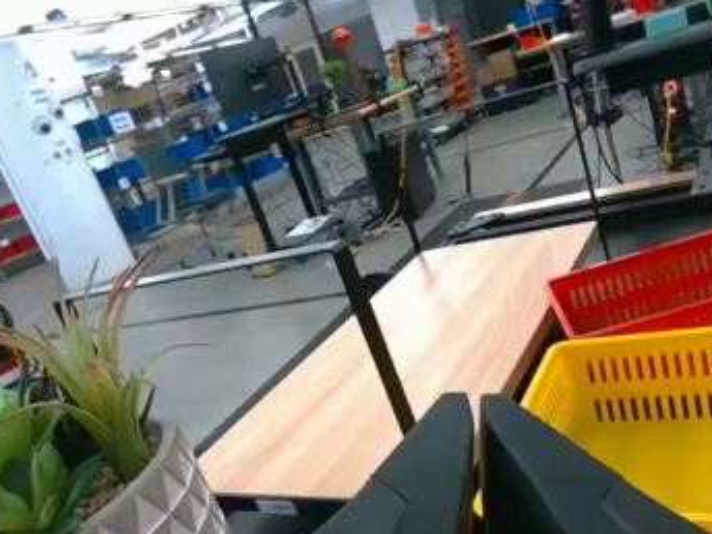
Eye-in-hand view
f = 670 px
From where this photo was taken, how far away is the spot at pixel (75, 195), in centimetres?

Approximately 448.3 cm.

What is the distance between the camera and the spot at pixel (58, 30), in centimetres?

Its depth is about 433.5 cm.

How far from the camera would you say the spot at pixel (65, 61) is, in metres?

Maybe 4.393 m.

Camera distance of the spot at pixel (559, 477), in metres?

0.071 m from the camera.

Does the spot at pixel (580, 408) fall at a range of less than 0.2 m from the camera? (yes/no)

No

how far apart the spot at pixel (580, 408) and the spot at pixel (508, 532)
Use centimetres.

Roughly 36.2 cm.

